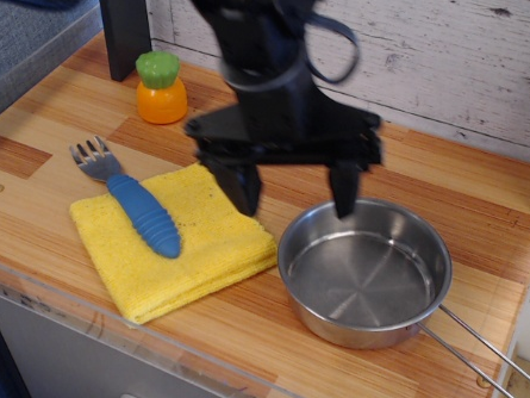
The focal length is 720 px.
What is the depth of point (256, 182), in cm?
42.6
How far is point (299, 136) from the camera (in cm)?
35.9
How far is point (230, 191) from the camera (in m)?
0.399
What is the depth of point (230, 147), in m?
0.390
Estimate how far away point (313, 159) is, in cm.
38.0
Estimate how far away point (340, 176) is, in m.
0.373
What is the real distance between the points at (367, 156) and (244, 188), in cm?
7.3
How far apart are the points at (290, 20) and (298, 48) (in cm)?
3.0
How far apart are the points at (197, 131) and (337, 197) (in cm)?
8.2
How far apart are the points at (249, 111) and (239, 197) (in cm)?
6.8
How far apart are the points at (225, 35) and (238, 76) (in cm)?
2.1
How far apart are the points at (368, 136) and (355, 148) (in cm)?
1.0
